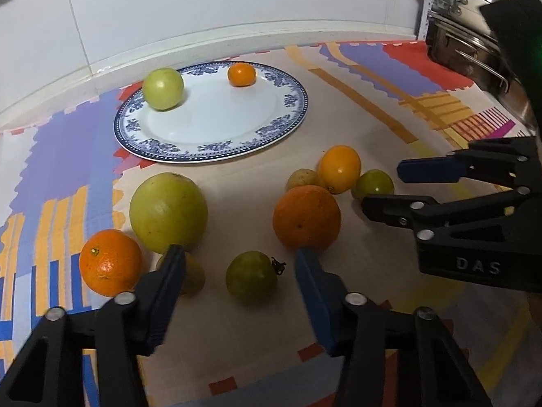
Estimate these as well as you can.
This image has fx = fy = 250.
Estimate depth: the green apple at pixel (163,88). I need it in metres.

Maybe 0.251 metres.

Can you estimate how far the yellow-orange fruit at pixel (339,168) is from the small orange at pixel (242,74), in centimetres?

I get 18.8 centimetres.

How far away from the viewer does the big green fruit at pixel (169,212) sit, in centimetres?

Somewhere near 13.2 centimetres.

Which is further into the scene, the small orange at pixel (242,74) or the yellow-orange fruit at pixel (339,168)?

the small orange

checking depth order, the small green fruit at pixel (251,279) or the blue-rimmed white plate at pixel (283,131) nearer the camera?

The small green fruit is closer.

